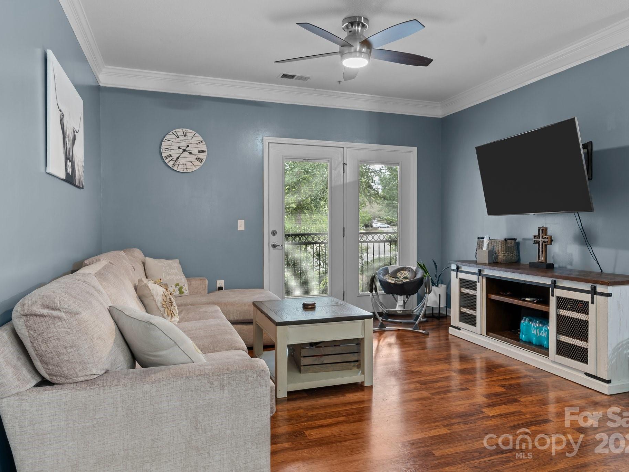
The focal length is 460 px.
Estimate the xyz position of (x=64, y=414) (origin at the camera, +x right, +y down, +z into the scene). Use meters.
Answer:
(-0.77, 0.55, 1.43)

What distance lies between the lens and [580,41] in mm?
3610

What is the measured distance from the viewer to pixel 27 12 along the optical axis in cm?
204

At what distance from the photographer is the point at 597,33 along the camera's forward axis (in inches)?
136

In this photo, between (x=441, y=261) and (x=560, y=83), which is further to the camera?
(x=441, y=261)

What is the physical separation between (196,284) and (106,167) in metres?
1.40

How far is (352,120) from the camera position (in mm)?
5249

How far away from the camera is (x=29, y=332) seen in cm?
140

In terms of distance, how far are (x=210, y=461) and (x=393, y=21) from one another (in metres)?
3.04

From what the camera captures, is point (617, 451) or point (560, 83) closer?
point (617, 451)

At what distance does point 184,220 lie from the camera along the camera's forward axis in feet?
15.3

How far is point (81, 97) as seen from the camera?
3343mm

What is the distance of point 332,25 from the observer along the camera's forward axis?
3396 mm

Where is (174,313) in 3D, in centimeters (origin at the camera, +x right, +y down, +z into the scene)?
(-93, 52, 307)

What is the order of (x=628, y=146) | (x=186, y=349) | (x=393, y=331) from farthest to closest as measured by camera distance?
(x=393, y=331) → (x=628, y=146) → (x=186, y=349)

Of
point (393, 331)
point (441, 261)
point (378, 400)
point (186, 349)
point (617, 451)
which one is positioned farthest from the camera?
point (441, 261)

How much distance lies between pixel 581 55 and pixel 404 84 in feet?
5.46

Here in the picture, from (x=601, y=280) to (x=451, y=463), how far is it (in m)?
1.70

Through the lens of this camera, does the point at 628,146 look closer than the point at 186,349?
No

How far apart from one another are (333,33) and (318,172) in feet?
5.99

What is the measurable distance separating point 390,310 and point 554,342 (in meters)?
2.06

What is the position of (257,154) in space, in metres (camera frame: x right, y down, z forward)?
(-0.61, -0.86, 4.89)

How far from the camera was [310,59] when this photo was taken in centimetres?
395
